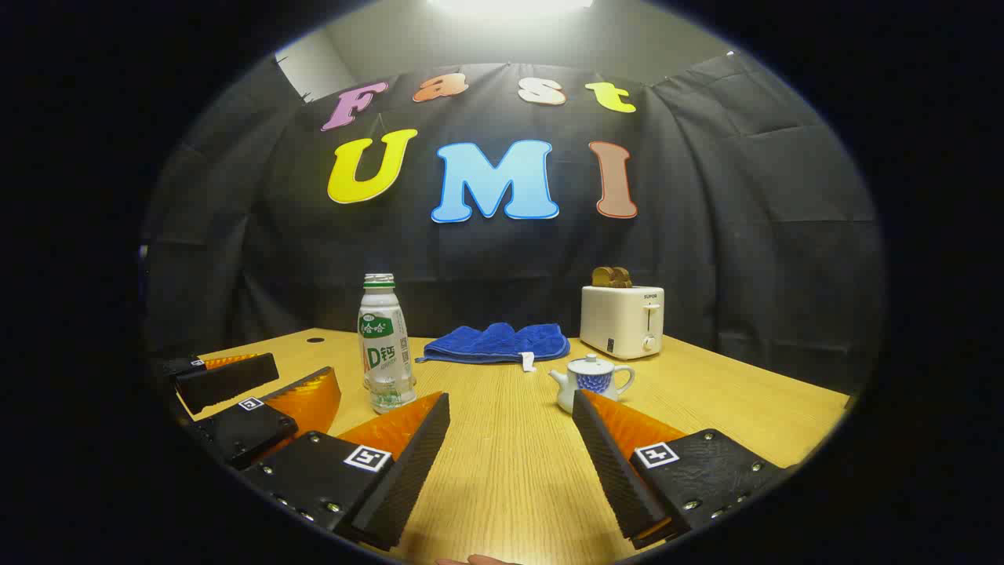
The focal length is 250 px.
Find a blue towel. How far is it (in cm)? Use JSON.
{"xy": [496, 343], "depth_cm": 50.8}
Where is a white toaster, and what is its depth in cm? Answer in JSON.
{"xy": [622, 319], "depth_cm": 45.7}
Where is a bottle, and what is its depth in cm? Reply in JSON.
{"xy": [383, 345], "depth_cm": 24.3}
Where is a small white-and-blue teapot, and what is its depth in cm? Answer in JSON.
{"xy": [592, 380], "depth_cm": 26.1}
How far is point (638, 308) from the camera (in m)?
0.440
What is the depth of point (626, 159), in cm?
68.3
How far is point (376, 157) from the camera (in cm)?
63.2
